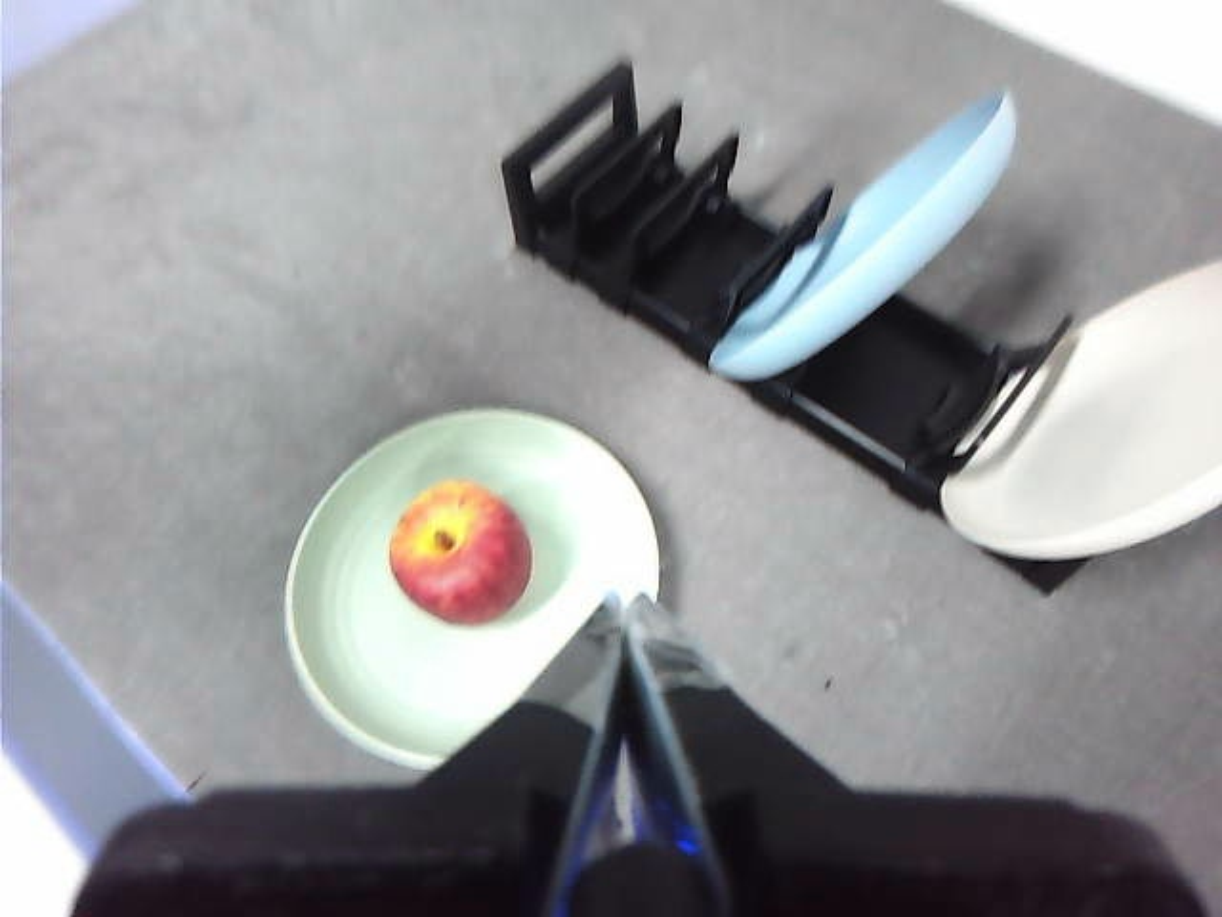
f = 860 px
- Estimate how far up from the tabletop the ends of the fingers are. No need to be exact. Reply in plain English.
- The drop is 13 in.
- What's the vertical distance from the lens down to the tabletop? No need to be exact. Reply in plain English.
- It's 18 in up.
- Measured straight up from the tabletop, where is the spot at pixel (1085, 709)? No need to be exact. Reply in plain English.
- It's 0 in up.
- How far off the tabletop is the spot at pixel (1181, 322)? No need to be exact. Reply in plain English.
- Its height is 3 in.
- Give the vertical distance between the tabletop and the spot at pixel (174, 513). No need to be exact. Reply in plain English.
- It's 0 in up.
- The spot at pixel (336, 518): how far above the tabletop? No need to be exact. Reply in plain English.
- Its height is 1 in.
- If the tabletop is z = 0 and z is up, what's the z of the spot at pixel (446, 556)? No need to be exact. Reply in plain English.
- Its height is 3 in.
